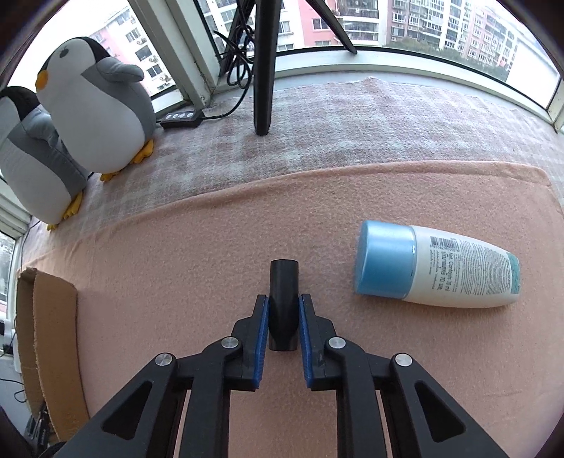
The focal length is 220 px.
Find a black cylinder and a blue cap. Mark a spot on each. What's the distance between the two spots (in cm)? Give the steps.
Black cylinder: pixel (282, 301), depth ≈ 11.5 cm
Blue cap: pixel (386, 252), depth ≈ 10.4 cm
Offset in the image plane ≈ 6.0 cm
Depth offset = 11.5 - 10.4 = 1.1 cm
Total distance = √(offset in the image plane² + depth offset²) = √(6.0² + 1.1²) = 6.1 cm
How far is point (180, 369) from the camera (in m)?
0.064
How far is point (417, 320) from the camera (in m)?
0.114
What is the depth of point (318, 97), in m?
0.201
